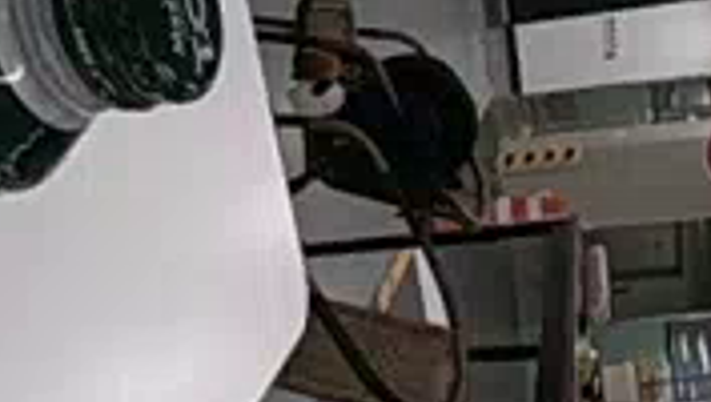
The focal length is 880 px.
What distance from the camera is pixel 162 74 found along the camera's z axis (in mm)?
170

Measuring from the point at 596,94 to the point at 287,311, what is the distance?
7371 millimetres

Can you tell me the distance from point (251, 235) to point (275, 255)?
0.040m

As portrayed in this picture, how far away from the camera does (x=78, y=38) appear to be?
6.47 inches

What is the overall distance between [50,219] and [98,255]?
3.6 centimetres

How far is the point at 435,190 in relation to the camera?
5.777ft

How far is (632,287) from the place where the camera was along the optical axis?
8.222 metres

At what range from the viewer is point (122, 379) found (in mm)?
398

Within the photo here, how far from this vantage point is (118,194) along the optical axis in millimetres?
414

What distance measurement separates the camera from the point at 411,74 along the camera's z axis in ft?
5.768

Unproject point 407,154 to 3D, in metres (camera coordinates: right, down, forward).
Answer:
(0.106, -0.090, 1.760)

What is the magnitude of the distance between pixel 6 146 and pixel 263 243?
0.395m

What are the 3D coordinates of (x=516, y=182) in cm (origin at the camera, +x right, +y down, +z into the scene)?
(124.4, -13.3, 672.1)

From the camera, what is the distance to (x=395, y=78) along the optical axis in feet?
5.808

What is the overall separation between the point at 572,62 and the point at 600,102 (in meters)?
0.428

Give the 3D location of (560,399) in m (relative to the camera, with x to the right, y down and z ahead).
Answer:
(0.283, 0.275, 1.177)

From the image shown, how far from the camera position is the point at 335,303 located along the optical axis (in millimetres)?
1636
